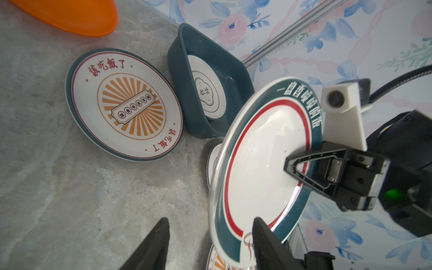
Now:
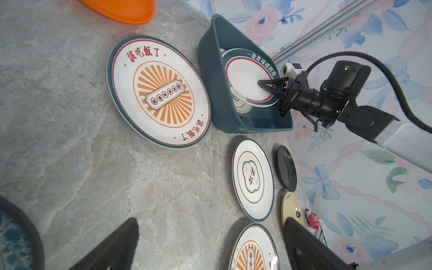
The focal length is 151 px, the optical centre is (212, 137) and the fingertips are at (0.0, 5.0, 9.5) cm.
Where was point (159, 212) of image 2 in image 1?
[132, 227]
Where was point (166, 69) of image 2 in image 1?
[134, 80]
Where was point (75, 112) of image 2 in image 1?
[30, 135]
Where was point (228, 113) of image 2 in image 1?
[200, 120]
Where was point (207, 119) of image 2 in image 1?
[180, 127]
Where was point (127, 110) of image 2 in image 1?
[91, 127]
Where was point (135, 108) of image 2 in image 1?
[100, 124]
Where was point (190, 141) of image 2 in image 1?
[162, 152]
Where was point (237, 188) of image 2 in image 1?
[212, 192]
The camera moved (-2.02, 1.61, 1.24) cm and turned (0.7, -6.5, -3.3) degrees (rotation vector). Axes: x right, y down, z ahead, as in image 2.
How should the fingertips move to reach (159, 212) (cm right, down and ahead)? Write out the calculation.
In image 1: (132, 227)
Lens distortion: small
With the camera's turn undone = (132, 227) rotated by (-0.7, 6.5, 3.3) degrees = (148, 221)
Parallax in x = 148 - 159 = -11 px
Pixels from centre = 148 - 212 = -64 px
Depth = (focal length * move right - pixels from centre * move ahead) / parallax = (151 * (-2.02) - (-64) * 1.24) / (-11) = (-305.02 - (-79.36)) / (-11) = -225.66 / (-11) = 20.5 cm
Right of the camera ~ -7.3 cm
Down from the camera ~ 9.6 cm
Offset = (right, down, depth) - fingertips = (-7.3, 9.6, 20.5) - (0.0, 5.0, 9.5) = (-7.3, 4.6, 11.0) cm
Between the fingers? no
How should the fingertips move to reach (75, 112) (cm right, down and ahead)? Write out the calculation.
In image 1: (30, 135)
Lens distortion: small, but non-square pixels can throw off triangulation
Depth ~ 16.9 cm
Right of the camera ~ -15.4 cm
Down from the camera ~ -2.6 cm
Offset = (right, down, depth) - fingertips = (-15.4, -2.6, 16.9) - (0.0, 5.0, 9.5) = (-15.4, -7.6, 7.4) cm
Between the fingers? no
